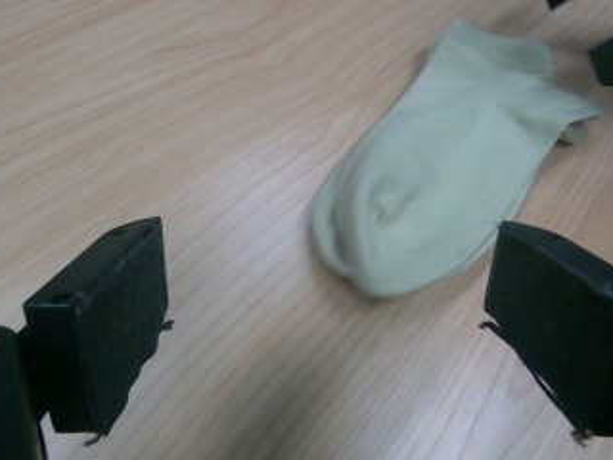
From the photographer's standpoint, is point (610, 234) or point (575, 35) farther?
point (575, 35)

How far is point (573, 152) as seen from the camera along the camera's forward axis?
0.231 meters

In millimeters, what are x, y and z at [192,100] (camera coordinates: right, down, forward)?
(-57, -64, 203)

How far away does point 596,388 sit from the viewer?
71 millimetres

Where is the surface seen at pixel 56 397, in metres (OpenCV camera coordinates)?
(-0.041, 0.027, 0.066)

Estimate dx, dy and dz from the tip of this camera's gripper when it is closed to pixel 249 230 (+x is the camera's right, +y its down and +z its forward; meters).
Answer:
(-0.028, -0.007, 0.056)

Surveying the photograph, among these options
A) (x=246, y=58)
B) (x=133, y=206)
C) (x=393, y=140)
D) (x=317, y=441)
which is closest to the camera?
(x=317, y=441)

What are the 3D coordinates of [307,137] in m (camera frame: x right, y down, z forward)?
(0.000, -0.045, 0.203)

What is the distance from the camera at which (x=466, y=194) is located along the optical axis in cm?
19.7

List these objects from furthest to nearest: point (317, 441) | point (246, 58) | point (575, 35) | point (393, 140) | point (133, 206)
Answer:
1. point (575, 35)
2. point (246, 58)
3. point (393, 140)
4. point (133, 206)
5. point (317, 441)

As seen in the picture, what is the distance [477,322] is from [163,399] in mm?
119

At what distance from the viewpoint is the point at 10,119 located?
17.8 cm

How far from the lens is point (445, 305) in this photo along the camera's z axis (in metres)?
0.167

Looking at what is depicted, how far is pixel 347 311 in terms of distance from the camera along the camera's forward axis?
15.8 centimetres

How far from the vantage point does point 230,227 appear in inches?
6.65

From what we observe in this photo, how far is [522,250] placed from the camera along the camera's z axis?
89 millimetres

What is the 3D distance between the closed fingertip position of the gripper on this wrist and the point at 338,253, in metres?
0.052

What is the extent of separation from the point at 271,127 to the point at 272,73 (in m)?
0.040

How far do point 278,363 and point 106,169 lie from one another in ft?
0.355

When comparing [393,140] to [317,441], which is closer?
[317,441]

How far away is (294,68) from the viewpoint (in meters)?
0.229

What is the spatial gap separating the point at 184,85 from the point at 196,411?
0.154 m

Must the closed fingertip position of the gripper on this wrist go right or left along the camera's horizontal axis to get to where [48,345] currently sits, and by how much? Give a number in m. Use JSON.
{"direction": "left", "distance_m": 0.045}

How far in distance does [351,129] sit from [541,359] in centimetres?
15.0

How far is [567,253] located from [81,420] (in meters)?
0.093

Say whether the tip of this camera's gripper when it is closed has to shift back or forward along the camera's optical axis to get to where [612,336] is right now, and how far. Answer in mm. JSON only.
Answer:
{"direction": "back", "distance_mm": 46}

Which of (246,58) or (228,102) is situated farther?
(246,58)
